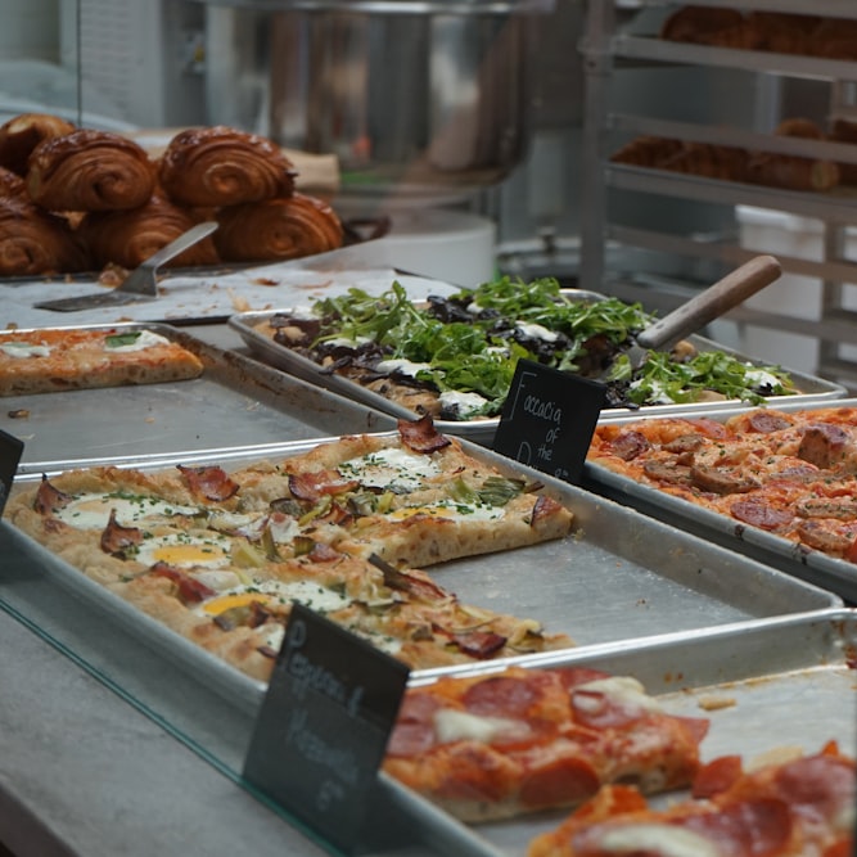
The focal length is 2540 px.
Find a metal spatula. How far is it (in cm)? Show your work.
Position in the image: (136, 278)
Edges: (40, 309), (217, 228)
Size in the image = √((217 - 40)² + (309 - 228)²) = 195 px
Actual size ≈ 20.9 cm
Distance = focal length · actual size / size in the image = 2540 · 20.9 / 195 = 272.2 cm
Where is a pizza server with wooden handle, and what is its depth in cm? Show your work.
Position in the image: (706, 307)
Edges: (628, 356), (777, 261)
Size in the image = √((777 - 628)² + (356 - 261)²) = 177 px
Actual size ≈ 16.3 cm
Distance = focal length · actual size / size in the image = 2540 · 16.3 / 177 = 233.9 cm
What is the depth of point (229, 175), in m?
2.84
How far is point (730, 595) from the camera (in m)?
1.89
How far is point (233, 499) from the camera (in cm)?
200.9
